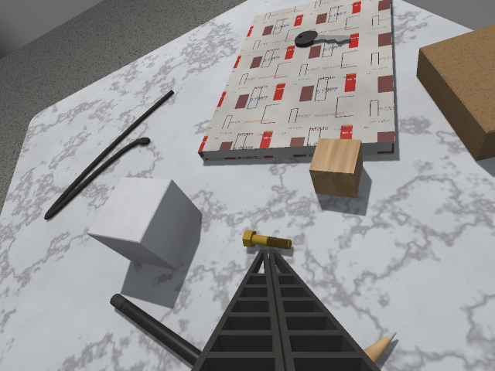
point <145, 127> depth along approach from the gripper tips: 6.1 inches
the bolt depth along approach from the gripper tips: 0.3 inches
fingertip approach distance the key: 5.4 inches
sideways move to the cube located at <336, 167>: right by 1.5 inches
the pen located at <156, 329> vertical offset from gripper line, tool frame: down by 1.5 inches
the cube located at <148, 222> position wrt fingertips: left by 2.6 inches, up by 0.7 inches and forward by 0.1 inches
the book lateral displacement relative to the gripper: right by 1.4 inches
